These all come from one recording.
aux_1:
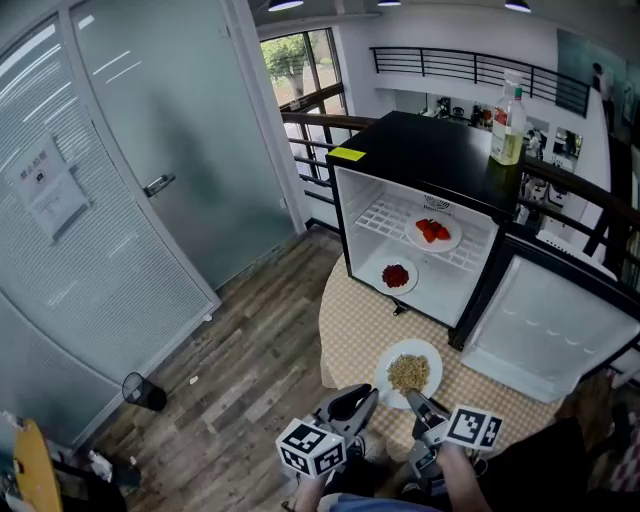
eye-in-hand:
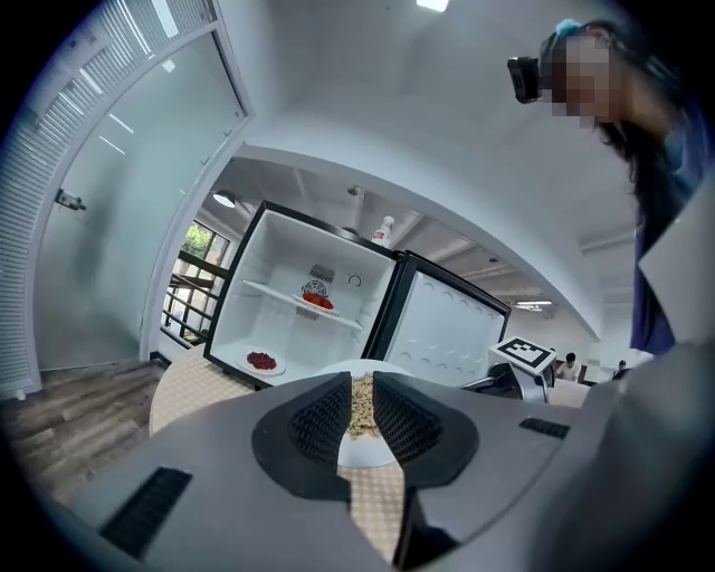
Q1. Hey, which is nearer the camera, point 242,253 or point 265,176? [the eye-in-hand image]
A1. point 242,253

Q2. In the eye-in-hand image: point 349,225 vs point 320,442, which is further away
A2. point 349,225

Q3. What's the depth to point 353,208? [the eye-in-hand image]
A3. 11.8 feet

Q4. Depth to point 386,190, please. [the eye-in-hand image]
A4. 4.7 feet

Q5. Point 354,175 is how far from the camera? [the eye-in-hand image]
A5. 4.5 feet

